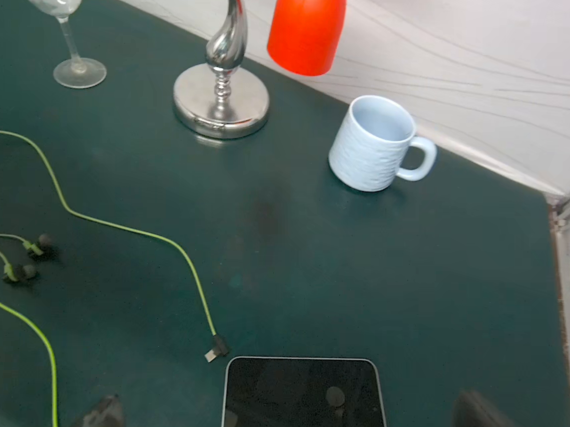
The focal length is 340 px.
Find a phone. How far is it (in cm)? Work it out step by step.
Location: (296, 401)
Edge pixels: (223, 403), (382, 403)
Span in the image = 382 - 223 = 159 px
True span ≈ 15.7 cm
Distance from the camera = focal length · true span / span in the image = 340 · 15.7 / 159 = 33.6 cm
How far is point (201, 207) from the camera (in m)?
0.430
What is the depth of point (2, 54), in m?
0.515
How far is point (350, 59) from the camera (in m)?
0.561
